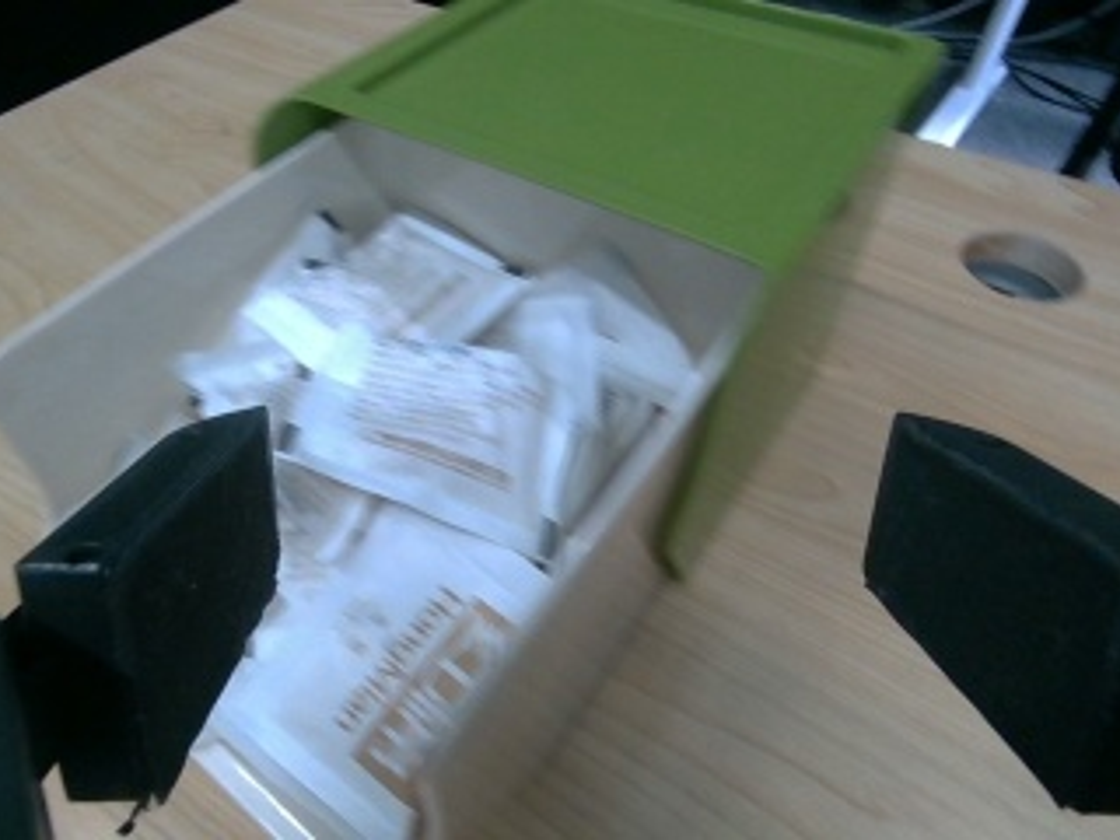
In the camera's image, would moving the green lid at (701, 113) straight to the left head it toward the white printed packet at (418, 418)? yes
Sliding the white printed packet at (418, 418) straight sideways in the image until it meets the green lid, which direction would it travel: left or right? right
